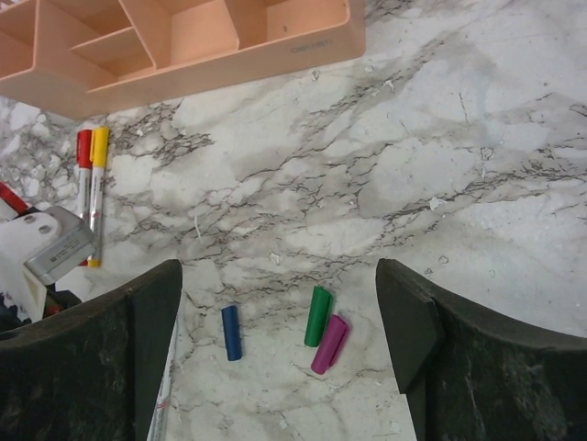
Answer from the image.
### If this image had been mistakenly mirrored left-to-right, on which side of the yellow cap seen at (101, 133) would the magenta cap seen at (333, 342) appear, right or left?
Left

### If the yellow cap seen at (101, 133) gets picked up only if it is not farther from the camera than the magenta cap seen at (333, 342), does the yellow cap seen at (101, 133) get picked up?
No

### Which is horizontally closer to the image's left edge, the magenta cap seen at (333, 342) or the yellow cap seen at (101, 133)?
The yellow cap

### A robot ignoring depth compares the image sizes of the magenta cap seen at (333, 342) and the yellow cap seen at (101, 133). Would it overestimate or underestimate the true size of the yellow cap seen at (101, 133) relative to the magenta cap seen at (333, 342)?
Underestimate

